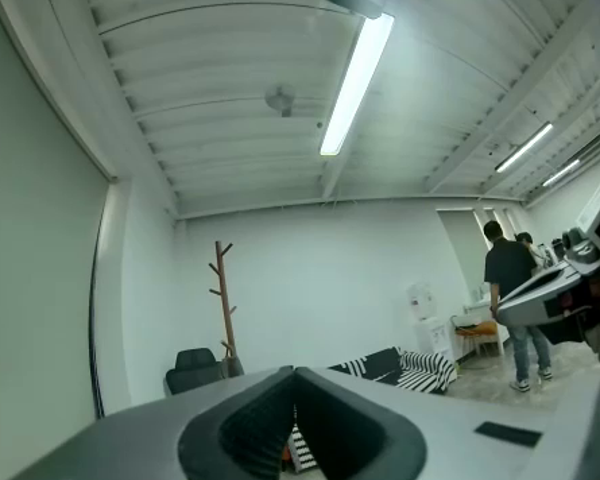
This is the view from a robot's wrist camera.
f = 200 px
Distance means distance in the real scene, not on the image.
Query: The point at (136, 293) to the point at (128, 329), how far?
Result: 0.33 m
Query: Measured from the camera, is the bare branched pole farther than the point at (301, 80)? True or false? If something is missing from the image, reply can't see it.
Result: false
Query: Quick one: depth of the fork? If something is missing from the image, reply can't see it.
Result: can't see it
